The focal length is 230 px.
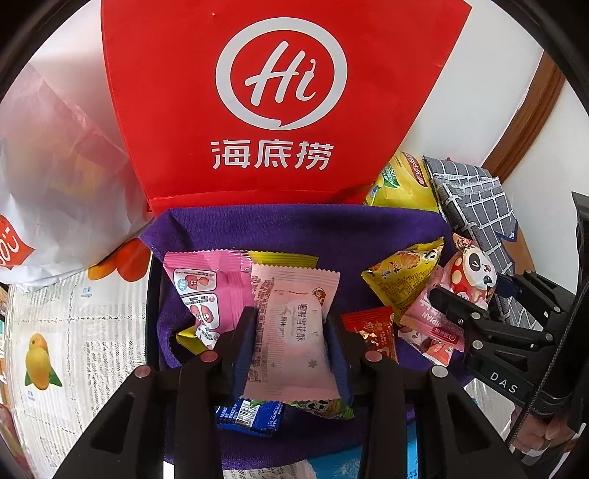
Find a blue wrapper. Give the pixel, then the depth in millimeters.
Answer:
[250, 415], 128 millimeters

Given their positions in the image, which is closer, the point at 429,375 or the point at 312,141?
the point at 429,375

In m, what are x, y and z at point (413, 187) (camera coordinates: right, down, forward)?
(0.164, -0.091, 0.258)

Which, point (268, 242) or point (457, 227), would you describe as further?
point (457, 227)

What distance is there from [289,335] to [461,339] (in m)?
0.142

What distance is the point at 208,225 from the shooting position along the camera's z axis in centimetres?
19.5

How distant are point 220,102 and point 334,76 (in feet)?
0.245

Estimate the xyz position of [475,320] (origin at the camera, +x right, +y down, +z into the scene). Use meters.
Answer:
(0.115, 0.040, 0.101)

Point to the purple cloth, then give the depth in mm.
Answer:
(295, 228), 219 mm

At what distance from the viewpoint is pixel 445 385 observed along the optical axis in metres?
0.055

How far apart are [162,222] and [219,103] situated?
10.9cm

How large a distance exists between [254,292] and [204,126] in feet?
0.376

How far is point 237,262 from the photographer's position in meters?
0.144

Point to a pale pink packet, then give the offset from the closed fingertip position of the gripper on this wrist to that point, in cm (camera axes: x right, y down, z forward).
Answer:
[291,332], offset (0.1, 0.2, -2.6)

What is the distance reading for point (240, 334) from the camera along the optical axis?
0.091 metres

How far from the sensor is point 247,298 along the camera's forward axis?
127 millimetres

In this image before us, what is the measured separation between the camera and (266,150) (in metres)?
0.156

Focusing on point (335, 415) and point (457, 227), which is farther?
point (457, 227)

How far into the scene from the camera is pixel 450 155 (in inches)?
13.42

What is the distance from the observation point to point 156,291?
148mm
